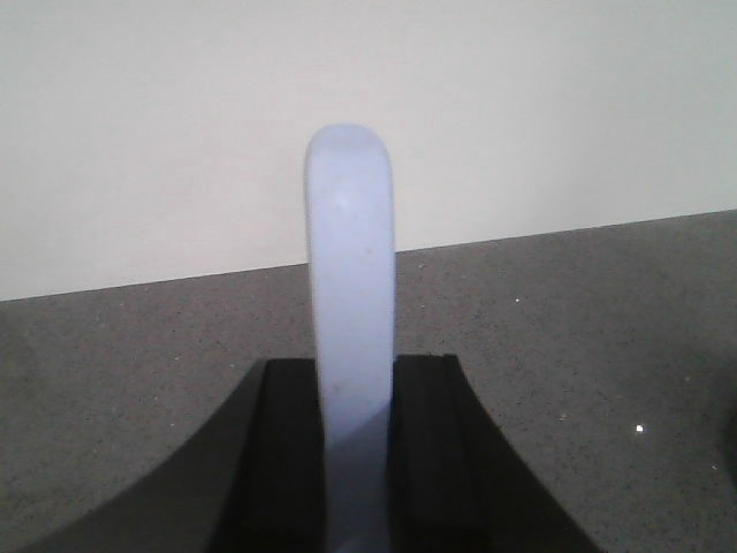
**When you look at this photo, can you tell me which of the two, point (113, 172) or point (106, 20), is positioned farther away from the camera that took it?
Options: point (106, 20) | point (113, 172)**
point (113, 172)

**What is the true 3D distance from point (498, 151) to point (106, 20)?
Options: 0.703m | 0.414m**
0.414m

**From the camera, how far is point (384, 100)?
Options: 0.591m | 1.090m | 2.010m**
0.591m

